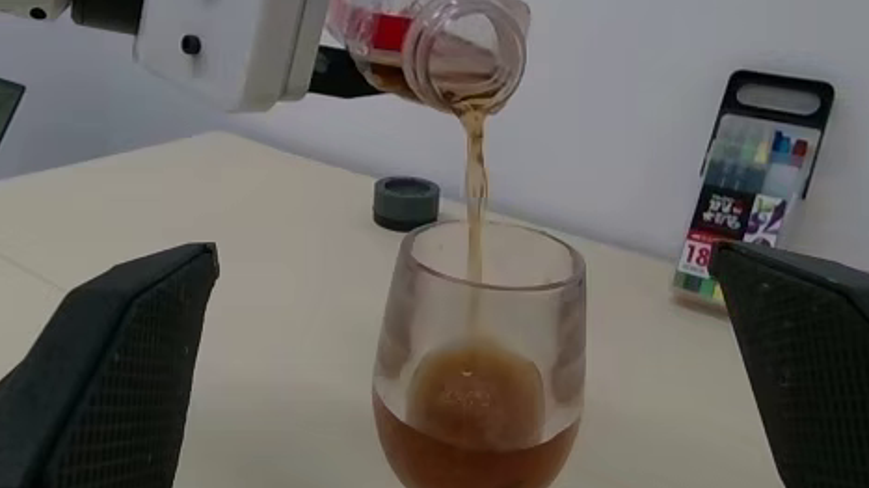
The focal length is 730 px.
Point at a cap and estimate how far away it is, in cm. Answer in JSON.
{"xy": [406, 205], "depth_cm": 67.0}
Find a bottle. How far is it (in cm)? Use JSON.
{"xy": [434, 40], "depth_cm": 22.8}
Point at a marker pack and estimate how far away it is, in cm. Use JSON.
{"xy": [769, 123], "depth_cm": 57.6}
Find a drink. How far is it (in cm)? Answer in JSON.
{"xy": [467, 447], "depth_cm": 21.6}
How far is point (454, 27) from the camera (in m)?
0.228
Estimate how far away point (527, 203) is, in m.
0.720
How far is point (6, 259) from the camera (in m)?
0.554
